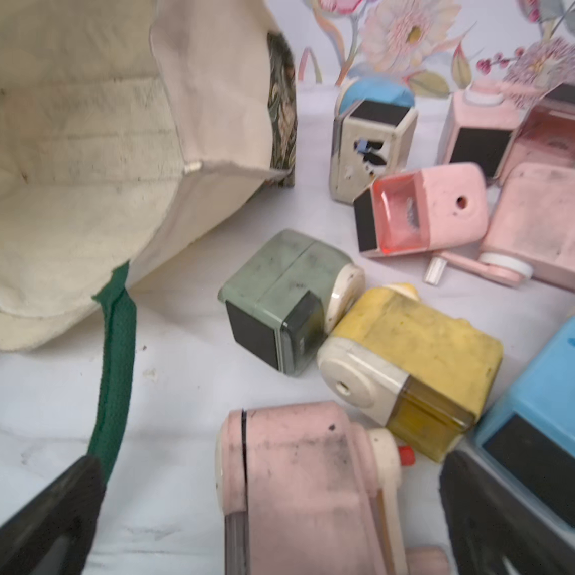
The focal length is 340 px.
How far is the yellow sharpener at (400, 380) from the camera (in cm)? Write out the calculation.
Actual size ≈ 7.0 cm
Edge pixels: (374, 420), (446, 315)
Size in the image = √((446 - 374)² + (420 - 315)²) = 127 px
Depth = focal length × actual size / size in the image = 340 × 7.0 / 127 = 18.7 cm
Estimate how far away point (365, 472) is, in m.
0.150
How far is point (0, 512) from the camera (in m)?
0.190
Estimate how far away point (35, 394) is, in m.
0.236
